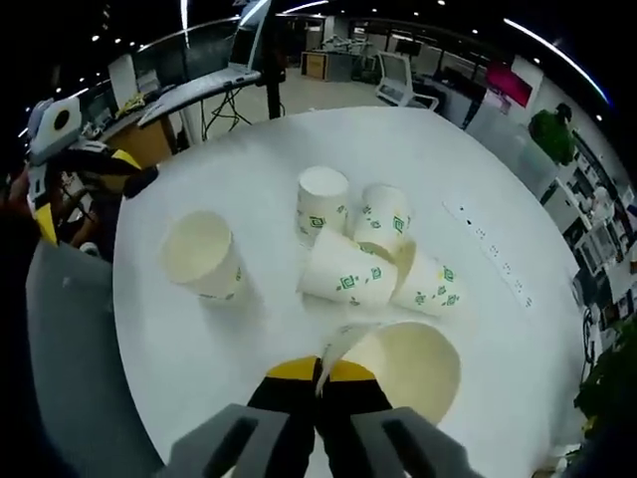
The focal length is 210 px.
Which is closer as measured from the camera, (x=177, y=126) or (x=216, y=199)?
(x=216, y=199)

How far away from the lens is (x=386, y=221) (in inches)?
8.46

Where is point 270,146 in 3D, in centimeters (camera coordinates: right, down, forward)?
(-10.3, -22.2, 39.0)

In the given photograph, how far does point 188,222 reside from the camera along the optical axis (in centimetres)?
16.8

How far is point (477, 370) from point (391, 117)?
2.331 feet

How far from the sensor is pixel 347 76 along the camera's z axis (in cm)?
329.2

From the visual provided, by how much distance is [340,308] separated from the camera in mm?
223

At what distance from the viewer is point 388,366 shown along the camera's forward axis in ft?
0.407

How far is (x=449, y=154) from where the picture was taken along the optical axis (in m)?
0.456

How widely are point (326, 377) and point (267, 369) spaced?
0.412ft

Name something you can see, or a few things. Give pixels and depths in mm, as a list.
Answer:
- upside-down cup (321, 204): 205 mm
- upright cup (202, 254): 152 mm

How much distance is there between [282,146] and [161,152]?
4.951 ft

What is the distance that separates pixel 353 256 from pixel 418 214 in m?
0.194

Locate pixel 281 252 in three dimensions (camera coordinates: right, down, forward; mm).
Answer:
(-47, 0, 256)

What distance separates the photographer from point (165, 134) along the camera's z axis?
110.6cm

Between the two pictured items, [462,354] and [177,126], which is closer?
[462,354]

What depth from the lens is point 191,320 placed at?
20.0cm

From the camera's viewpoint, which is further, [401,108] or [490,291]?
[401,108]
